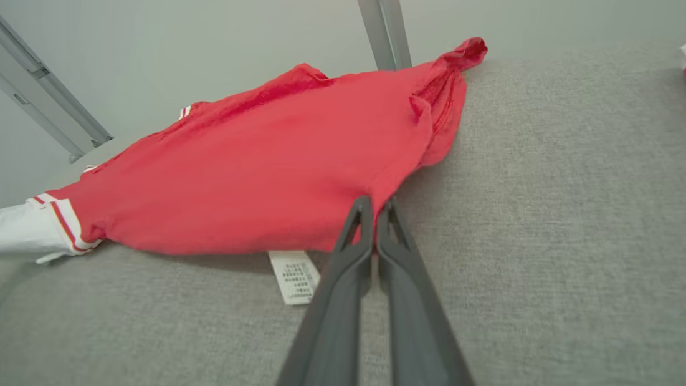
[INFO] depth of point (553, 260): 13 centimetres
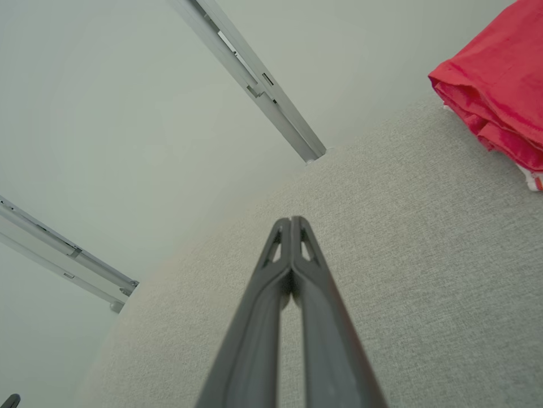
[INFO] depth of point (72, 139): 87 centimetres
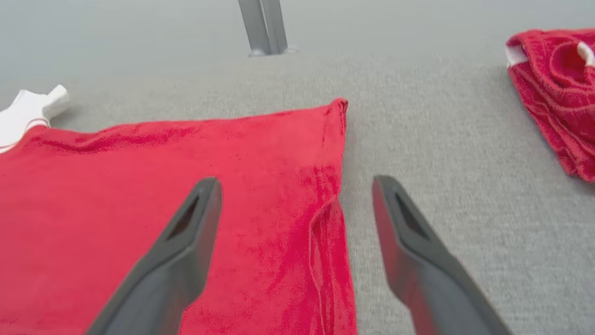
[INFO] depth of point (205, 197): 10 centimetres
